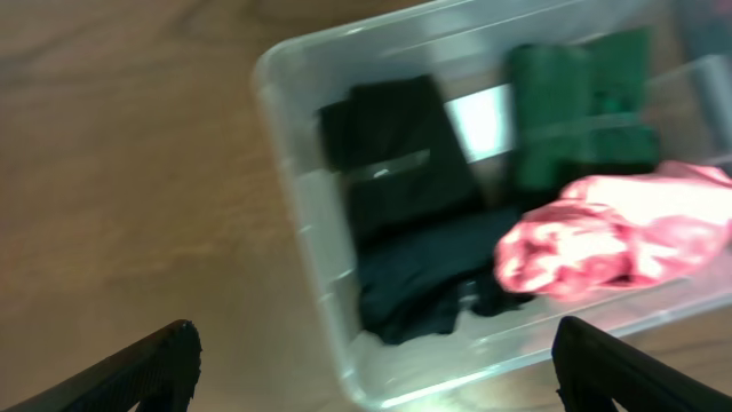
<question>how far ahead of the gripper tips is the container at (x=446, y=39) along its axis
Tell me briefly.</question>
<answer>0.275 m forward.</answer>
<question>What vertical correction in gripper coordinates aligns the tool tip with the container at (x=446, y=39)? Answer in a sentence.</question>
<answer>It's 0.062 m up in the gripper's frame.</answer>
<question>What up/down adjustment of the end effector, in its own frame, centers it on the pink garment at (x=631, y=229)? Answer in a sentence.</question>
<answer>It's 0.076 m down in the gripper's frame.</answer>
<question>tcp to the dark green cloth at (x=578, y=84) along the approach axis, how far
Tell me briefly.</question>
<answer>0.285 m along the approach axis.</answer>
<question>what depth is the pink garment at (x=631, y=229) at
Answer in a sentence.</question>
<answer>I'd say 0.299 m.</answer>
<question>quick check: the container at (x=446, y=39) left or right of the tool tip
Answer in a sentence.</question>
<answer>That's right.</answer>
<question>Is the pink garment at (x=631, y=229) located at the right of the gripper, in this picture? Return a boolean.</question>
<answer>True</answer>
